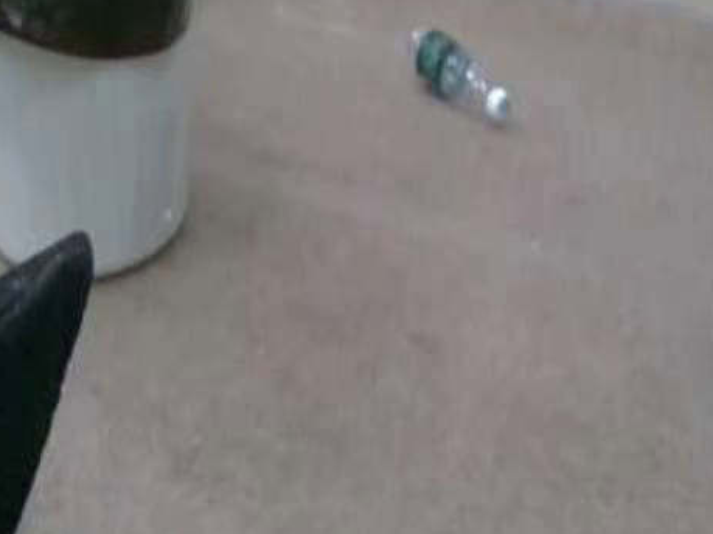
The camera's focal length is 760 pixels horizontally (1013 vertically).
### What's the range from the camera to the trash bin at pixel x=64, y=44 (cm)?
58.8

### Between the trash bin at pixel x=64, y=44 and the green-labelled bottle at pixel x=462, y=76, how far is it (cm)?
56.0

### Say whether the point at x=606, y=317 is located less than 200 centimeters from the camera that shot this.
Yes.

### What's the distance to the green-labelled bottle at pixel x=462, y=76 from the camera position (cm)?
100.6

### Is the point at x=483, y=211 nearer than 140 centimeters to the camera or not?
Yes.

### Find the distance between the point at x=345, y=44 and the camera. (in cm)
113.0

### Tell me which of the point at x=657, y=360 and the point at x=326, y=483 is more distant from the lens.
point at x=657, y=360

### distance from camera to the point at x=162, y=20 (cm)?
63.4

